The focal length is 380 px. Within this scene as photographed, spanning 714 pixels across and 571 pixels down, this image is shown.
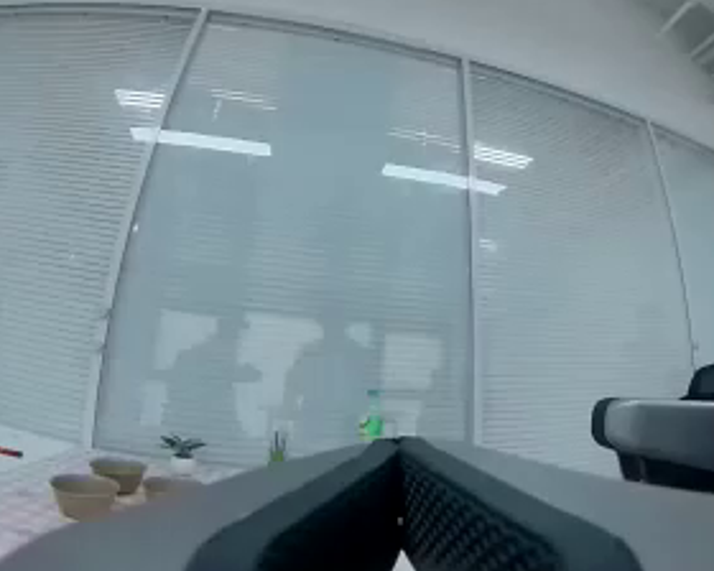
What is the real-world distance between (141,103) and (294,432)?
116.4 cm

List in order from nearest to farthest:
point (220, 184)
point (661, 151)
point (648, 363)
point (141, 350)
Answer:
point (141, 350), point (220, 184), point (648, 363), point (661, 151)

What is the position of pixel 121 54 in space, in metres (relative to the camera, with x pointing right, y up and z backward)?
(-0.889, 0.822, -1.165)

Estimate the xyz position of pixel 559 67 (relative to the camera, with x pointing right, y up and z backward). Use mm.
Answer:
(955, 1029, -1501)

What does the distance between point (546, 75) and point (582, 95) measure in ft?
0.66

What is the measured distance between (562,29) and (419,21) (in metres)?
0.85

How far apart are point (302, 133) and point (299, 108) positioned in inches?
4.12

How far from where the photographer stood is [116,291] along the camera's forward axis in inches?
40.31

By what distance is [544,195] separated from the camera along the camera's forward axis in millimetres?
1332

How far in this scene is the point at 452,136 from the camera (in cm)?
131.9

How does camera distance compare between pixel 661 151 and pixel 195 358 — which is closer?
pixel 195 358

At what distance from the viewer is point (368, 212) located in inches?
47.47

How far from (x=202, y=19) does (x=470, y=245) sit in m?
1.32

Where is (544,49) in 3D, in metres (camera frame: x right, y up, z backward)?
(0.891, 1.129, -1.512)

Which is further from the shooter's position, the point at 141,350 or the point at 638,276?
the point at 638,276

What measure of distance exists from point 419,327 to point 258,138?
0.80 meters

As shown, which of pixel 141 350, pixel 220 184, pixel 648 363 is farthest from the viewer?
pixel 648 363

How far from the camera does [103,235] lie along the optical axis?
3.427 feet

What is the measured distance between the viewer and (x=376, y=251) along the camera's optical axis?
1.19 m

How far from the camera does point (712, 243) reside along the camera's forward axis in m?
1.48

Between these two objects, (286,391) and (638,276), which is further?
(638,276)

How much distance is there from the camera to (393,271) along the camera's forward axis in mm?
1183

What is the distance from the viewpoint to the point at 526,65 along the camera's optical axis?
1.46 metres
